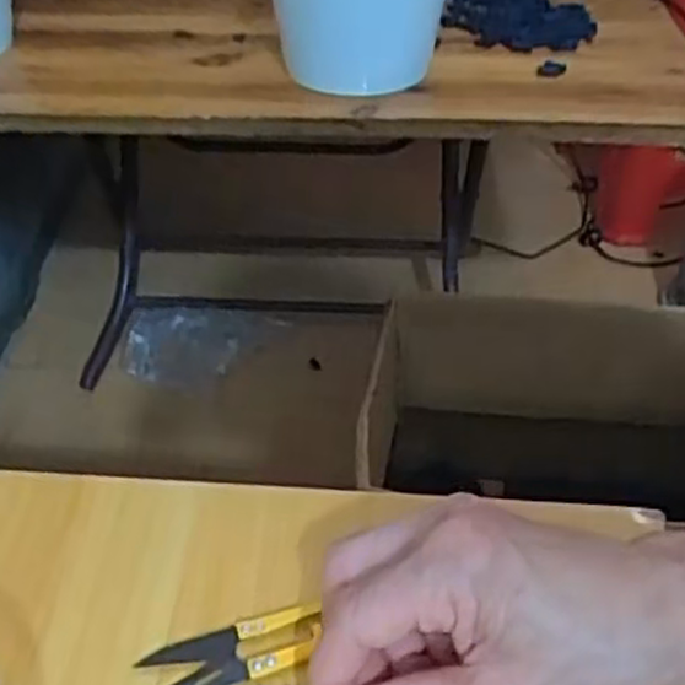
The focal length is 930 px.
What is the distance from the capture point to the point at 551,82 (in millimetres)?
774

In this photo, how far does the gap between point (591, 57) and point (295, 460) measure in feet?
2.058

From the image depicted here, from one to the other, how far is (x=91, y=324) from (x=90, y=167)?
0.739ft

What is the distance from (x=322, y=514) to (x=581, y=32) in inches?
24.73

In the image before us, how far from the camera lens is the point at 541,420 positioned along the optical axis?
97.1cm

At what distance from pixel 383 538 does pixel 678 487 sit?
78.7 cm

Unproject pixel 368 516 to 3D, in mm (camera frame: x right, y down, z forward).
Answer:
(11, 74, 398)

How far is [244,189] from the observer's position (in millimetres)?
1232

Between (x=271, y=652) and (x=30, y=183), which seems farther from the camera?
(x=30, y=183)

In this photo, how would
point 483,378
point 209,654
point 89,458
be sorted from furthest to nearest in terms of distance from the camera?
point 89,458, point 483,378, point 209,654

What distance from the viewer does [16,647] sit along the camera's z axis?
1.143ft

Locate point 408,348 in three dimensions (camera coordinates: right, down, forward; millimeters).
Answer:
(64, 6, 921)

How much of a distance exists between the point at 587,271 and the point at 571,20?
632mm

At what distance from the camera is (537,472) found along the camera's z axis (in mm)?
1057

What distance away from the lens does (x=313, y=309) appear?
1201 millimetres

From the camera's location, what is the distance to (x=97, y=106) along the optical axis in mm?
745

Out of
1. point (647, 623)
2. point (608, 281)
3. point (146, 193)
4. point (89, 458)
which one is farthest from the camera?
point (608, 281)

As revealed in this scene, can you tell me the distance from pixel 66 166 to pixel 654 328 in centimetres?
75.4

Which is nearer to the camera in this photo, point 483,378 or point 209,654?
point 209,654

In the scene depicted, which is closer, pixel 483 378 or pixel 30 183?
pixel 483 378

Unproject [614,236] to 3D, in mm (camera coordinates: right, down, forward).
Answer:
(428, -167, 1482)

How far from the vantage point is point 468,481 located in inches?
42.53

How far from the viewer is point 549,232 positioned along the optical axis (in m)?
1.621
